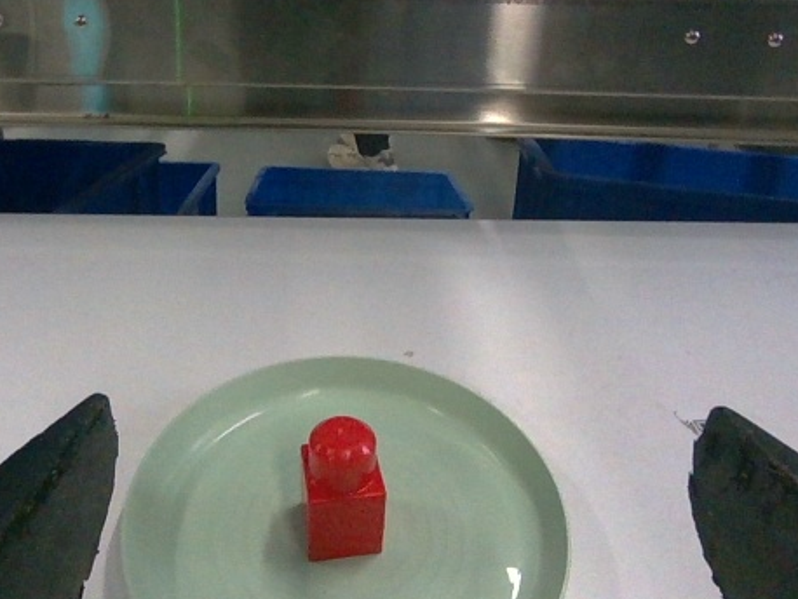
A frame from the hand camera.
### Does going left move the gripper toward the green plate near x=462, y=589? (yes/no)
no

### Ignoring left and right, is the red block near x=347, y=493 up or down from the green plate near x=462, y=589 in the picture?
up

